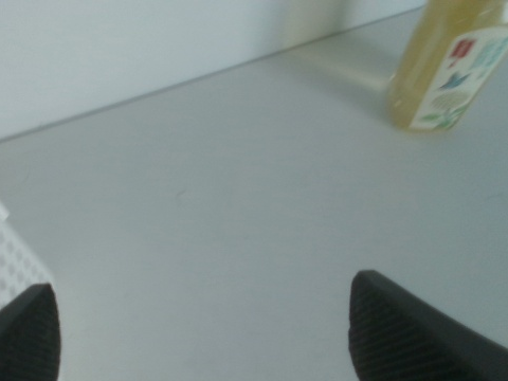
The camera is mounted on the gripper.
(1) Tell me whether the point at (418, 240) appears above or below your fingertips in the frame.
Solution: above
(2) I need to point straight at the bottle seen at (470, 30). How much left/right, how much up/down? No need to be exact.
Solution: right: 18 cm / up: 6 cm
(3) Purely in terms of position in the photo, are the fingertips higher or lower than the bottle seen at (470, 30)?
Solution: lower
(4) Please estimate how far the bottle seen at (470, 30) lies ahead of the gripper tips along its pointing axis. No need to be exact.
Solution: 24 cm
